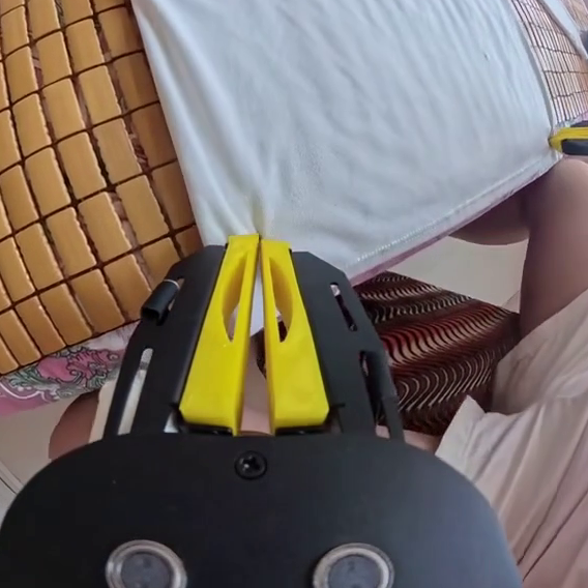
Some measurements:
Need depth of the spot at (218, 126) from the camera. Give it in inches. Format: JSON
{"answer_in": 6.3}

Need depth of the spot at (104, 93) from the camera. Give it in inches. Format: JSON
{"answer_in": 5.2}

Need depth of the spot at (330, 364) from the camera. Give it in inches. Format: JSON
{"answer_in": 3.1}

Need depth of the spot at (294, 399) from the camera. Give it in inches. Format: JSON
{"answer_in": 2.8}

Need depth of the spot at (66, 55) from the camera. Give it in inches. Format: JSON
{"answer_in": 4.4}

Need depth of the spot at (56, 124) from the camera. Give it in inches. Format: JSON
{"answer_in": 4.9}

